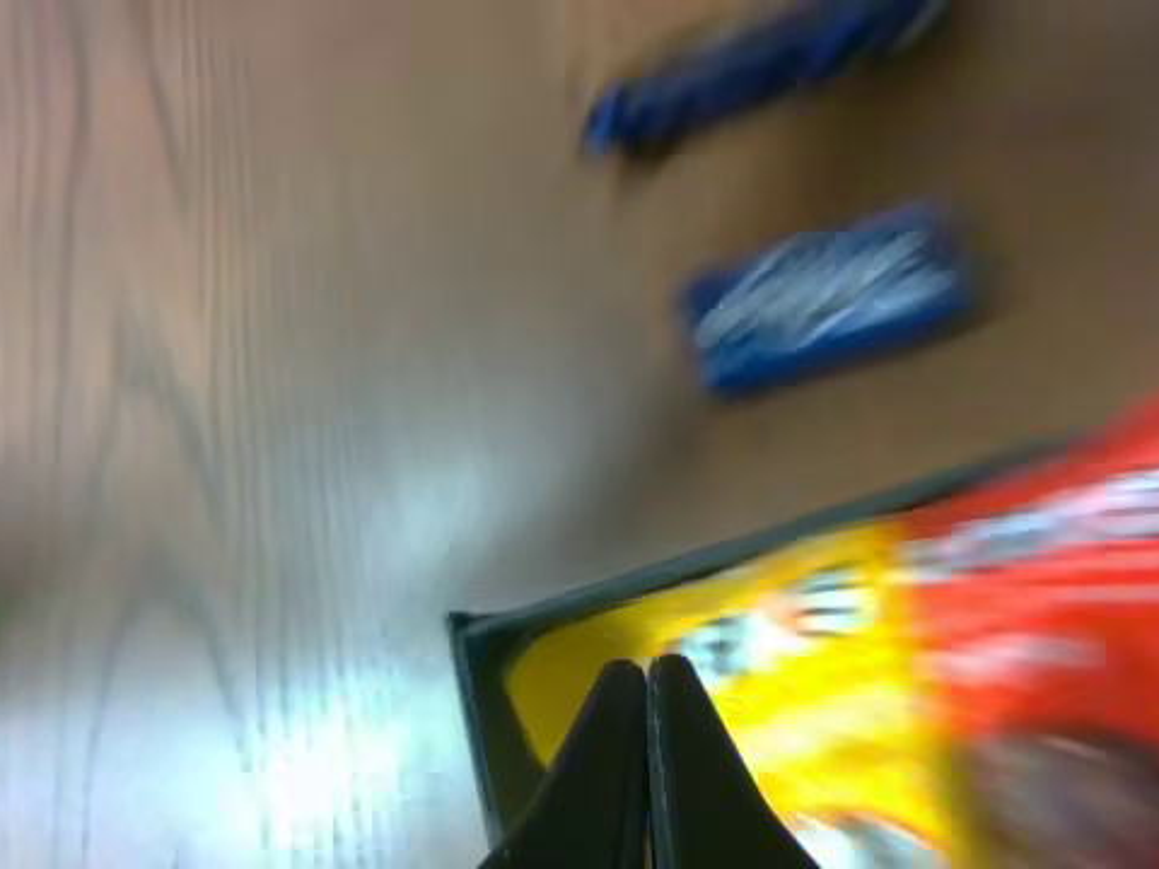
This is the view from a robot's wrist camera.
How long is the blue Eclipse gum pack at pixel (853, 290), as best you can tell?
3.4 inches.
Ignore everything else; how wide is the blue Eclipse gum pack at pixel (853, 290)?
Roughly 1.8 inches.
